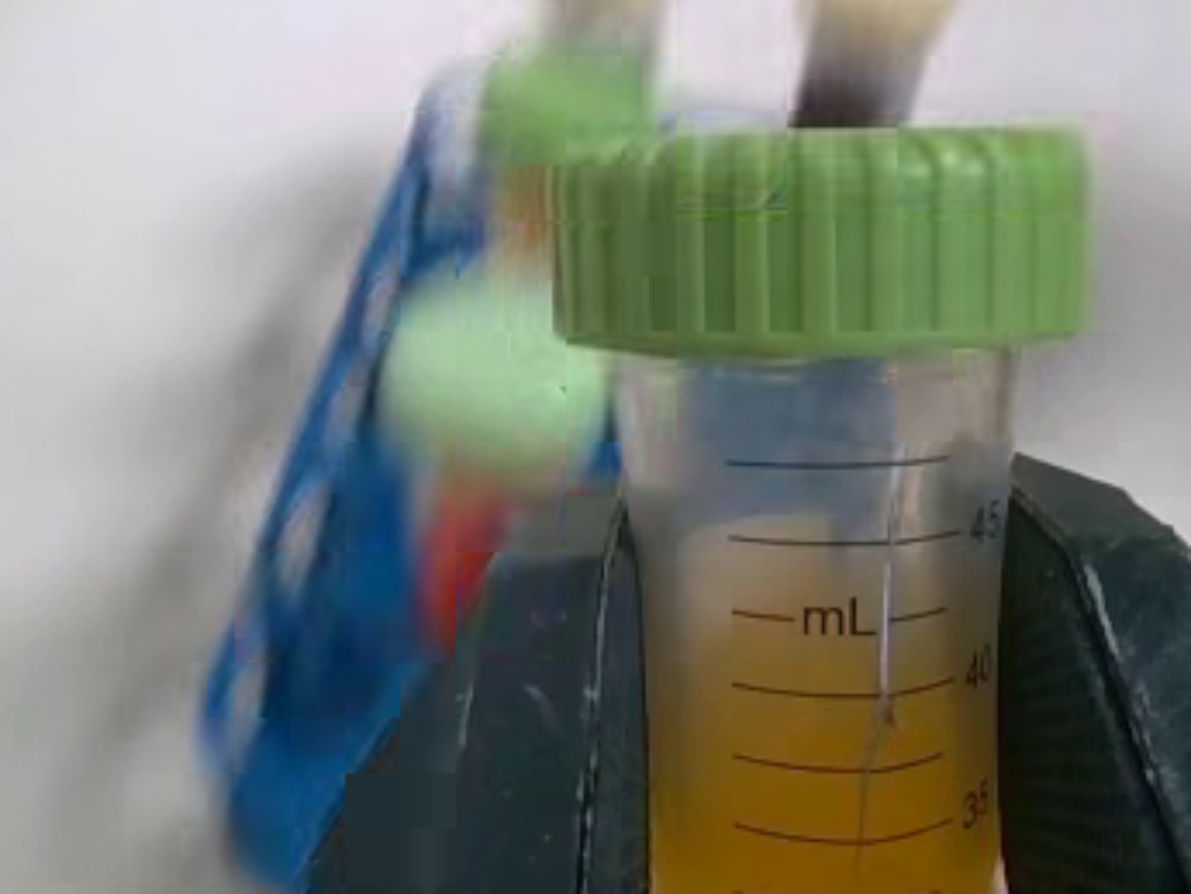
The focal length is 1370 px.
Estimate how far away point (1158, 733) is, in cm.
6.6
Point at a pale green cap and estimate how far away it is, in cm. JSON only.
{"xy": [826, 239], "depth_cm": 7.2}
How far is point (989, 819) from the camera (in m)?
0.09
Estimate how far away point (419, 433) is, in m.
0.20
